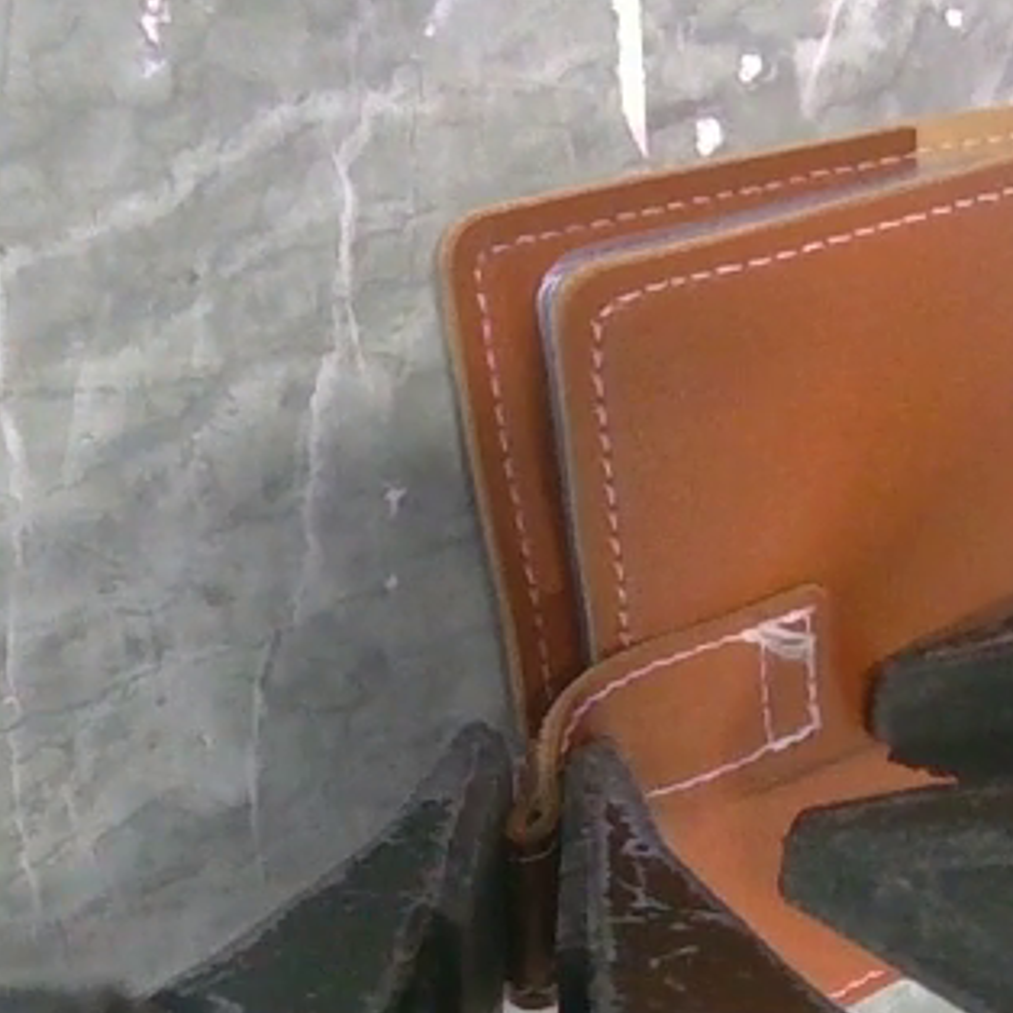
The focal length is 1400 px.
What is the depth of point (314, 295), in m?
0.14
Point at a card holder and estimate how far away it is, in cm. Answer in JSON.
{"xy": [788, 340], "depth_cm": 14.0}
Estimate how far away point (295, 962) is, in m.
0.08
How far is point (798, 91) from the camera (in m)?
0.16
